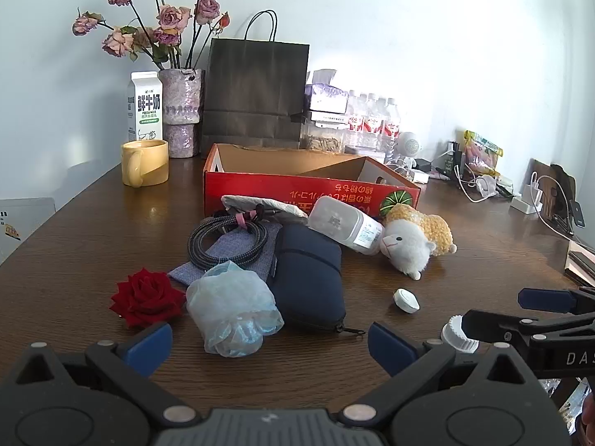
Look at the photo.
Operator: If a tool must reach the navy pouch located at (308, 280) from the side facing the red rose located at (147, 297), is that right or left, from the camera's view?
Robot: left
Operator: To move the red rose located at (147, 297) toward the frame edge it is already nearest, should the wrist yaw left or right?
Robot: right
